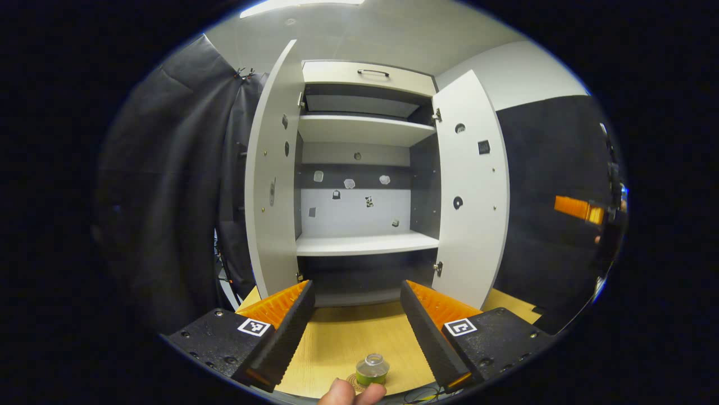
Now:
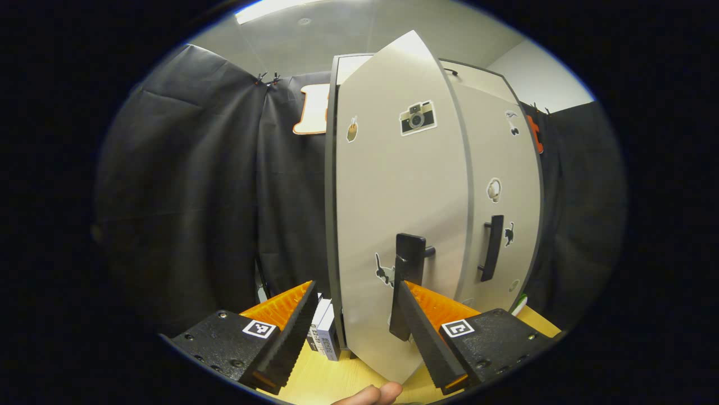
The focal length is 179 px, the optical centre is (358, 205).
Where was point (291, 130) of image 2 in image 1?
hidden
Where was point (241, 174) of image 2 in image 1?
[211, 150]
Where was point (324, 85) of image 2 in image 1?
hidden
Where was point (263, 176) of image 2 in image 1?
[228, 154]
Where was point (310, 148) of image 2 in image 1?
hidden
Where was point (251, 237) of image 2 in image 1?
[213, 205]
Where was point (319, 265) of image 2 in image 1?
hidden
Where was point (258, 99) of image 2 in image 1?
[233, 89]
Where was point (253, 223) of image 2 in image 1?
[216, 193]
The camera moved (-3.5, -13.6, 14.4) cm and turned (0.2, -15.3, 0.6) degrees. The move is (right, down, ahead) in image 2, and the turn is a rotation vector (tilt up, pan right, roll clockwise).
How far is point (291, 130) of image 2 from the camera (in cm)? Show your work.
Match in image 1: hidden, so can't triangulate
Depth ~ 68.0 cm
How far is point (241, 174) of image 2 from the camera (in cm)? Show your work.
Match in image 1: (211, 150)
Lens distortion: too large to triangulate
Depth ~ 57.0 cm
